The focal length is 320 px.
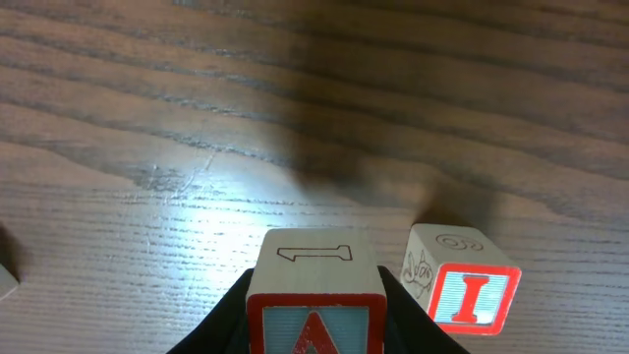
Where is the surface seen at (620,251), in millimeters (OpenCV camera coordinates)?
(140, 34, 143)

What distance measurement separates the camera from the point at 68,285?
0.141m

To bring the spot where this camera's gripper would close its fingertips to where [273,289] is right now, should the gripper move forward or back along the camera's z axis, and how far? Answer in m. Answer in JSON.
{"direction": "back", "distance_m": 0.026}

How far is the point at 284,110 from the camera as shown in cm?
12.0

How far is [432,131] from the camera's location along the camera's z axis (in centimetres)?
12.4

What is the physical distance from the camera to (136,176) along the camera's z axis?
0.127 m

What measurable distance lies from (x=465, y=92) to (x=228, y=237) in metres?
0.111

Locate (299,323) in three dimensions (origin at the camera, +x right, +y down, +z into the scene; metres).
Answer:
(-0.003, 0.032, 0.069)

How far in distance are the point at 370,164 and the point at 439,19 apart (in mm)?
58

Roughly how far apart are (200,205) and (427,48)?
4.19 inches

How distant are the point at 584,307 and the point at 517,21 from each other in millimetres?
138

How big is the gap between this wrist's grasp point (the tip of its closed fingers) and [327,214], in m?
0.044

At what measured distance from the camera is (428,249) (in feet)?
0.385

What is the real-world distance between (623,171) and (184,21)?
183 mm

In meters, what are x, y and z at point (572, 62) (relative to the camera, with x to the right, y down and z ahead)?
(0.097, -0.042, 0.118)

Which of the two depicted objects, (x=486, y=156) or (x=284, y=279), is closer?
(x=284, y=279)

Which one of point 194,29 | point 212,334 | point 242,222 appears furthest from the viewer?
point 242,222

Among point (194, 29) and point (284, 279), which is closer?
point (284, 279)

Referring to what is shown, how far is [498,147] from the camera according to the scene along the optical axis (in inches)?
4.99

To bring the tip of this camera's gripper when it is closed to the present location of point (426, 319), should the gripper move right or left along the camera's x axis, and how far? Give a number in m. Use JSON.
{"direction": "right", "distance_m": 0.023}

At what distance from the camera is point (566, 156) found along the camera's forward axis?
0.423ft

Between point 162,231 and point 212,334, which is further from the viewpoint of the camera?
point 162,231

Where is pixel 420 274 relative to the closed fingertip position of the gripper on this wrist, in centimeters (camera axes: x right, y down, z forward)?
(4.2, 0.3, 2.8)

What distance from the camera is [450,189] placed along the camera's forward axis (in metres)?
0.132

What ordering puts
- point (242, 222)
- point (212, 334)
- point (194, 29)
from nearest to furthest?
point (212, 334) → point (194, 29) → point (242, 222)

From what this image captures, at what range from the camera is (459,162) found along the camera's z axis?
12.8cm

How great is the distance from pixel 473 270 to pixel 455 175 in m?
0.039
